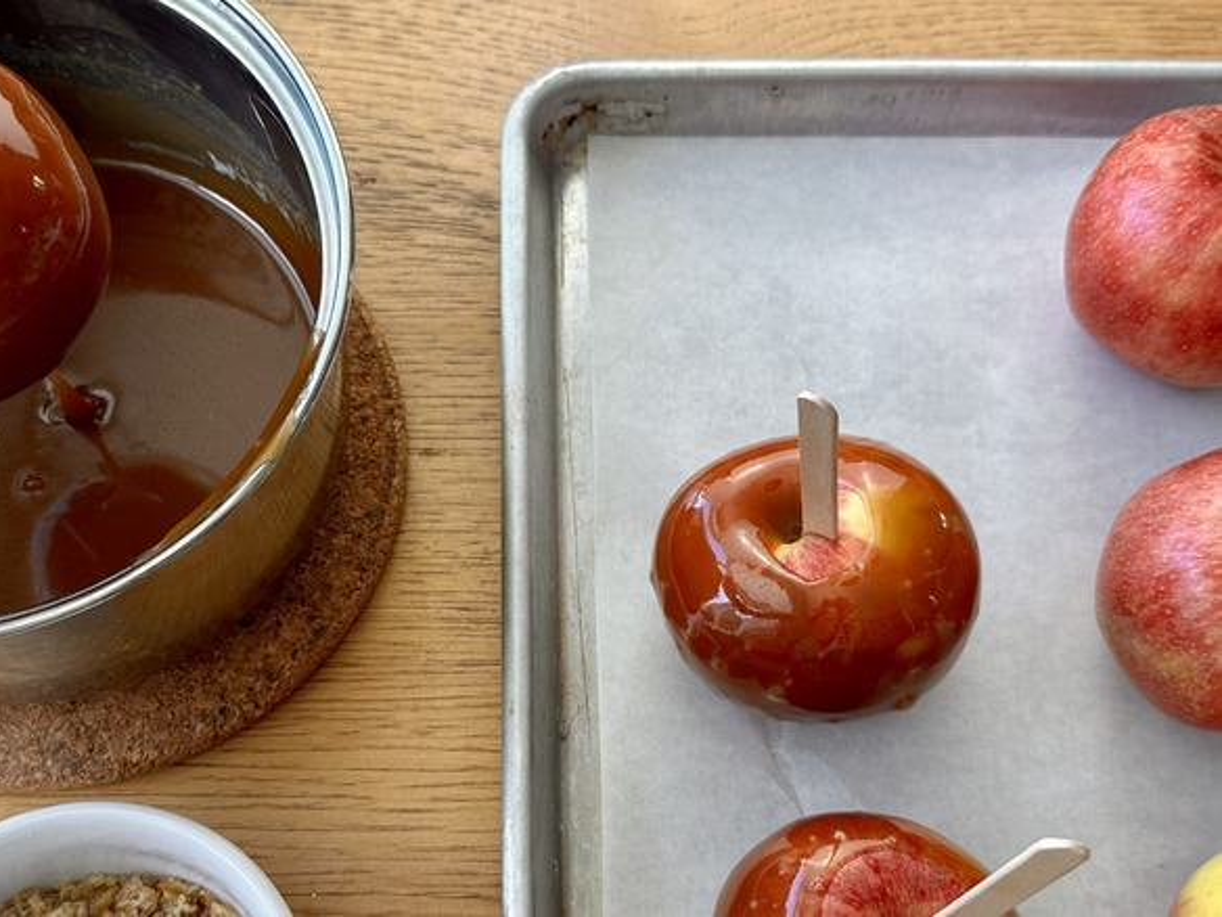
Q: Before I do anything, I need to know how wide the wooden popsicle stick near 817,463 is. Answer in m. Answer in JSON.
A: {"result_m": 0.008}
